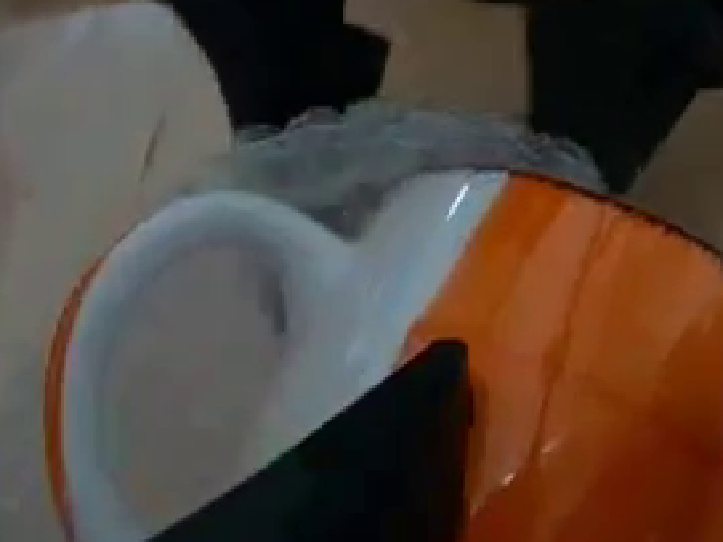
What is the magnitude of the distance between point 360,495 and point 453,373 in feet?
0.100

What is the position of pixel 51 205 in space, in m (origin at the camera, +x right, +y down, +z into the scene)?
(-0.073, -0.016, 0.223)

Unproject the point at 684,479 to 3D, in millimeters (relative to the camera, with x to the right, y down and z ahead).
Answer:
(40, 26, 101)

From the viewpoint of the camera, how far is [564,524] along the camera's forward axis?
9.9 centimetres

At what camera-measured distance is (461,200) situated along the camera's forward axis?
0.114 meters

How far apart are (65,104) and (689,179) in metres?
0.163

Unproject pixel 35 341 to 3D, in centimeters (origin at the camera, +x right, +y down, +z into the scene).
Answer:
(-6.9, 1.5, 20.4)

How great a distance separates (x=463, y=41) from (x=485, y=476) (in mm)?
145

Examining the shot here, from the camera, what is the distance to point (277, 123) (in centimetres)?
16.9

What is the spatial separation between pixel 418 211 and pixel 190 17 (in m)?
0.067

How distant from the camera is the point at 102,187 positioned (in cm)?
22.3

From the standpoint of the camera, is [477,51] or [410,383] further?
[477,51]

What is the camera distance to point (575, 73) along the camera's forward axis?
0.147 m

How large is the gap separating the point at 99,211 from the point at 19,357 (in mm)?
38

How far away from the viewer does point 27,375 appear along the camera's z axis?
0.657ft

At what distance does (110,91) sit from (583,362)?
17.8cm

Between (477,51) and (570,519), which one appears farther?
(477,51)

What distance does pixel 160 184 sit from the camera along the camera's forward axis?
218 mm

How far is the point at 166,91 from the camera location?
235 millimetres

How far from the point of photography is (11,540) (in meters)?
0.182
